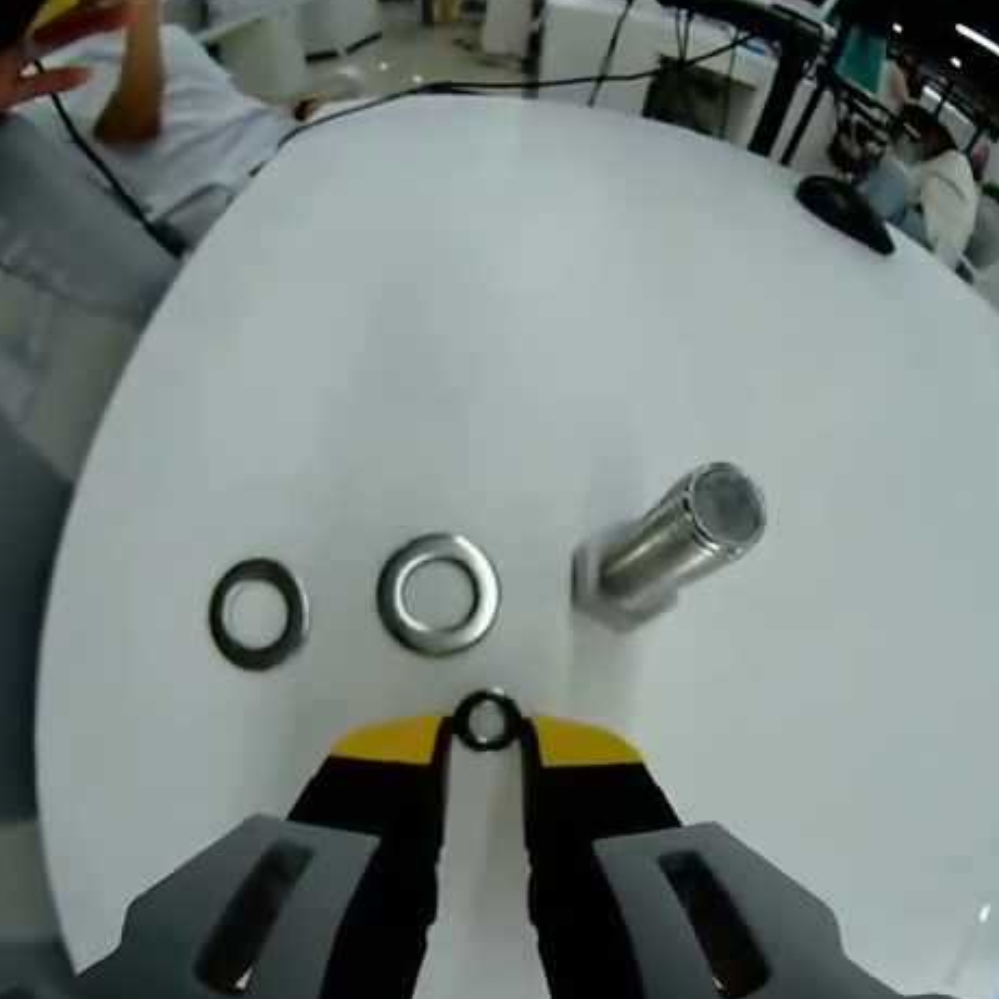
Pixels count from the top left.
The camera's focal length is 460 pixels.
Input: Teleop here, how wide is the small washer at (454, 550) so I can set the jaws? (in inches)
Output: 1.4 inches.
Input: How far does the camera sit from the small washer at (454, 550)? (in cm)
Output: 13.8 centimeters.
